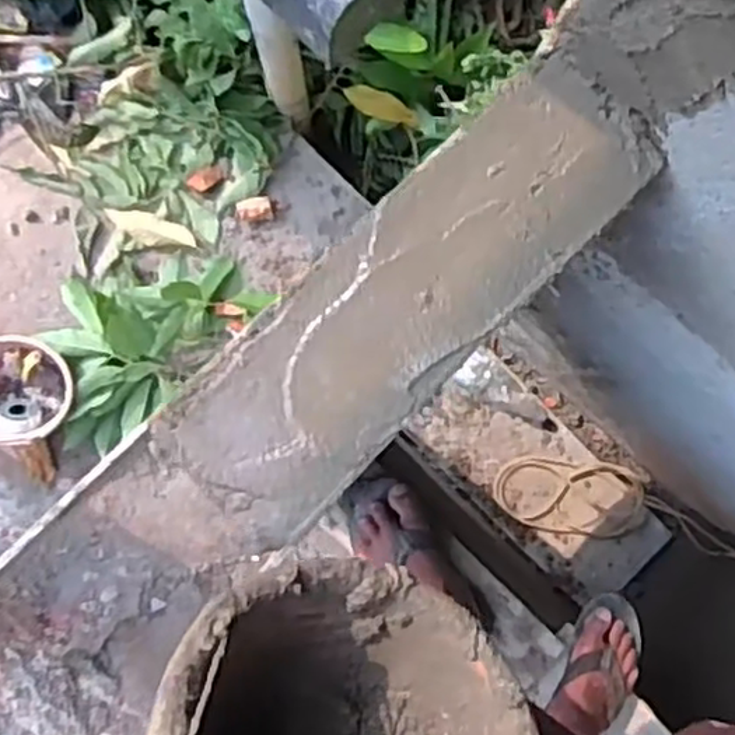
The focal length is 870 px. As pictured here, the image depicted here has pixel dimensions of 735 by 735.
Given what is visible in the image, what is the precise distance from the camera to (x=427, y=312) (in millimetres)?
755

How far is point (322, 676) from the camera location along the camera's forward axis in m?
0.656

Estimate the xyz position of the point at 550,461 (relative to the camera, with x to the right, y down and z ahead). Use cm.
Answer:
(52.6, 26.8, 244.6)

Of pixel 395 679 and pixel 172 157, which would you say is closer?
pixel 395 679

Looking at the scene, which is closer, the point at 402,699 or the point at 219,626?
the point at 219,626

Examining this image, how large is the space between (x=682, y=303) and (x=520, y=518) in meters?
1.499

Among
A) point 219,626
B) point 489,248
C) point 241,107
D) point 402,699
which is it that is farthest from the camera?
point 241,107

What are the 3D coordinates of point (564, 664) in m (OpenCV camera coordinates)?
(0.261, 0.395, 1.119)

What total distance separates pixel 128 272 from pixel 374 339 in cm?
191.3

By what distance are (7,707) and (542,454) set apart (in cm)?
154.9

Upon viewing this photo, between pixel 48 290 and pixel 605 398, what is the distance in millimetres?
1525

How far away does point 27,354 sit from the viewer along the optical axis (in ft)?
7.895

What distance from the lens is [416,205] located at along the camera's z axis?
0.762 meters

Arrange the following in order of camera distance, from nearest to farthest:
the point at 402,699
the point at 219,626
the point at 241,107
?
the point at 219,626 → the point at 402,699 → the point at 241,107

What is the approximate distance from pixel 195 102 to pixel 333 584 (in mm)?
1988

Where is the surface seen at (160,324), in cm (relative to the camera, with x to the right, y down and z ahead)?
(-48.9, -10.4, 234.8)

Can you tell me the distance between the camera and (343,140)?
279.3 cm

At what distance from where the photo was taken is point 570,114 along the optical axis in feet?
2.479

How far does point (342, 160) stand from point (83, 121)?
2.301 feet

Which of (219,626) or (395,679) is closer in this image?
(219,626)

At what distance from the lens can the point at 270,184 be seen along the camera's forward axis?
8.299 ft

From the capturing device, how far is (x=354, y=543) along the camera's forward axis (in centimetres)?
109.3

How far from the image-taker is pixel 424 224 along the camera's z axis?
0.761 m
